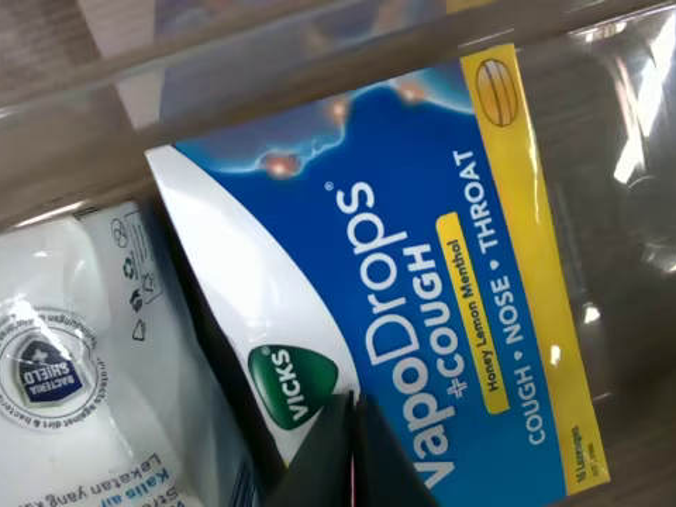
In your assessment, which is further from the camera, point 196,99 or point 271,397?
point 196,99

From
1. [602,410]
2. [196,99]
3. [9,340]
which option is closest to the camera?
[9,340]

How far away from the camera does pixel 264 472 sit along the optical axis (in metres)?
0.12

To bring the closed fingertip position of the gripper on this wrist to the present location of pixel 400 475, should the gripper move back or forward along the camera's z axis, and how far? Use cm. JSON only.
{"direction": "back", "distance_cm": 3.4}

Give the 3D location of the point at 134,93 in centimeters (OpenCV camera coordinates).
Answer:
(-5.3, -4.2, 12.2)

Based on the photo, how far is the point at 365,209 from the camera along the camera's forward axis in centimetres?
9.5

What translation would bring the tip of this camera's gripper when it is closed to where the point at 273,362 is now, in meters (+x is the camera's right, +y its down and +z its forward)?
(-0.017, -0.011, 0.001)

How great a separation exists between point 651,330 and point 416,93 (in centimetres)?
11.5

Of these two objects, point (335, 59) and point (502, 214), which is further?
point (335, 59)

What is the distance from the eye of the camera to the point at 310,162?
94 millimetres

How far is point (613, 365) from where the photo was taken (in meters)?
0.14

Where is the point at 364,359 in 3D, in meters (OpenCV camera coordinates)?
(0.006, 0.023, 0.097)

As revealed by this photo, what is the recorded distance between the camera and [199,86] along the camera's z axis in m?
0.12

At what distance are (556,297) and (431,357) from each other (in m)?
0.03

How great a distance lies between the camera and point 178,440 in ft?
0.30

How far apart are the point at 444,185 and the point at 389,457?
55 mm

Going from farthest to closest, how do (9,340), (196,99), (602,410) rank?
(602,410) > (196,99) > (9,340)

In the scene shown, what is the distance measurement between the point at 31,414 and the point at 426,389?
77 mm

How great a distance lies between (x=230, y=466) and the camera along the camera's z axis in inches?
4.26

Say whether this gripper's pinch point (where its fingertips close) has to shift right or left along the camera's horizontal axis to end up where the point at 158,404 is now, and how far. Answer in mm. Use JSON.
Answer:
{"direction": "left", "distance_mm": 39}

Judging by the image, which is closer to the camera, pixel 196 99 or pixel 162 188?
pixel 162 188

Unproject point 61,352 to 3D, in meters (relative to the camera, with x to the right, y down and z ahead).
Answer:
(-0.050, 0.018, 0.085)

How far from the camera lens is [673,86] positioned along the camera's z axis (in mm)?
132

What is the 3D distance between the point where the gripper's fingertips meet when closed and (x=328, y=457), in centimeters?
2.9

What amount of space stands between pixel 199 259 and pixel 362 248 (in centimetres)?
3.3

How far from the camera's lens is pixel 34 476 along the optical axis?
8.8 cm
